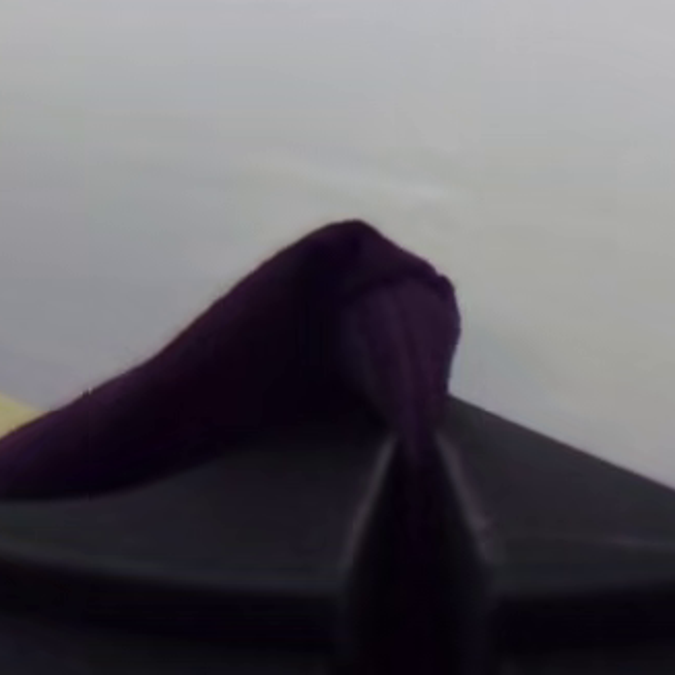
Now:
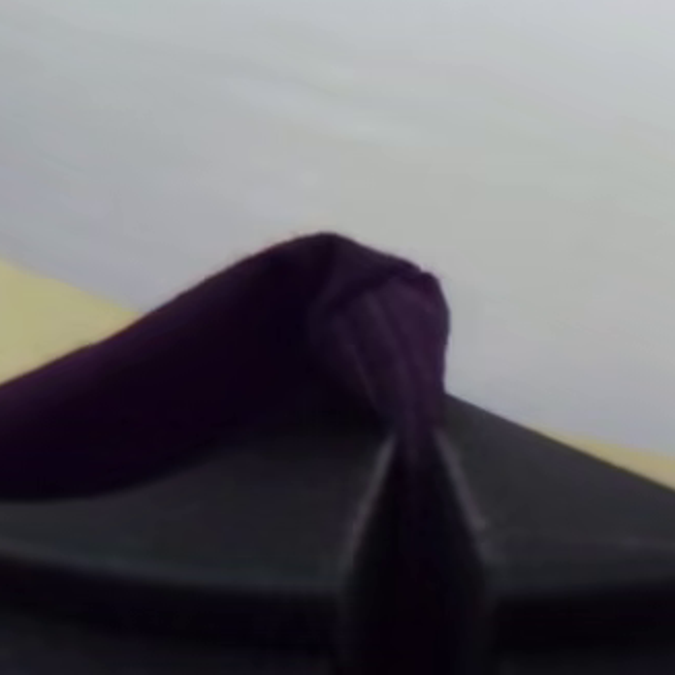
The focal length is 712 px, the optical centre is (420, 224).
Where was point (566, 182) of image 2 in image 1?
[619, 283]
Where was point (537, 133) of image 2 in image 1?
[585, 234]
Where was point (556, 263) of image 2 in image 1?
[614, 365]
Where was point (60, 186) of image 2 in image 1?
[93, 314]
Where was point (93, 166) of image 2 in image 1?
[125, 293]
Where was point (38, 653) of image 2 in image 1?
on the gripper
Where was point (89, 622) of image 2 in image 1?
on the gripper
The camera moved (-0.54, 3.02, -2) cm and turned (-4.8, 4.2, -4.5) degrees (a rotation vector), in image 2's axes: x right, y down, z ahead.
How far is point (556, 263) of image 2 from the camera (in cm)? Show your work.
Match in image 1: (614, 365)
Lens distortion: too large to triangulate
Depth by eye ≈ 40.6 cm
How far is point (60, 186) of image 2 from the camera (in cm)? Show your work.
Match in image 1: (93, 314)
Lens distortion: too large to triangulate
Depth by eye ≈ 42.8 cm
